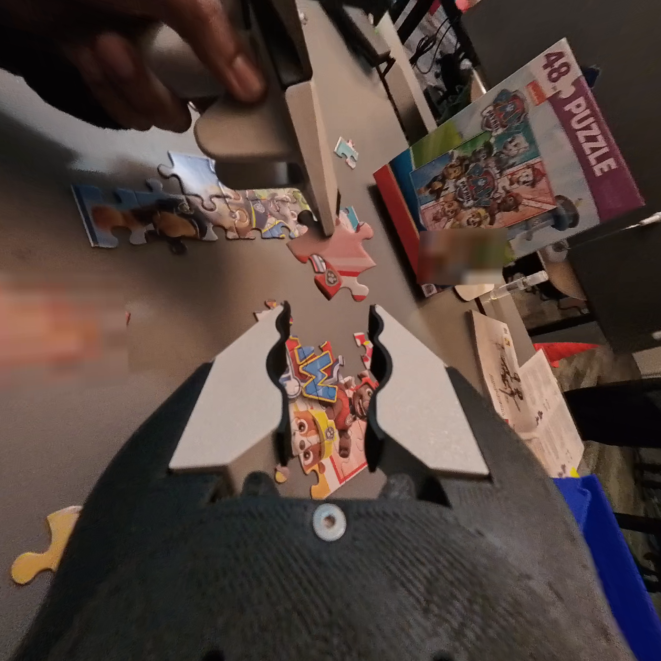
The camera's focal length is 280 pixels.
Give me the direct distance from the puzzle box at pixel x=518, y=154 to the assembled strip at pixel x=186, y=214. No need to be exact. Reply in plain English.
The distance of the puzzle box at pixel x=518, y=154 from the assembled strip at pixel x=186, y=214 is about 34 centimetres.

What distance is there between the spot at pixel x=154, y=495 and the spot at pixel x=48, y=576? No need to be exact. Reply in plain English.
A string stretched from the spot at pixel x=154, y=495 to the spot at pixel x=48, y=576 would measure 14 centimetres.

Which one is closer to the lens, the spot at pixel x=586, y=344 or the puzzle box at pixel x=518, y=154, in this image? Reply in plain English.
In the depth comparison of the spot at pixel x=586, y=344 and the puzzle box at pixel x=518, y=154, the closer one is the puzzle box at pixel x=518, y=154.

Say whether the spot at pixel x=48, y=576 sits closer to the lens than the assembled strip at pixel x=186, y=214 does.
yes

Of the spot at pixel x=40, y=409 and the spot at pixel x=590, y=450, which sits deeper in the scene? Reply in plain English.
Of the spot at pixel x=40, y=409 and the spot at pixel x=590, y=450, the more distant from the viewpoint is the spot at pixel x=590, y=450.

Find the real distance, not the image one, between the spot at pixel x=40, y=409 and the spot at pixel x=203, y=277. No need to be exact. Reply in plain English.
The segment joining the spot at pixel x=40, y=409 and the spot at pixel x=203, y=277 has a length of 12 centimetres.

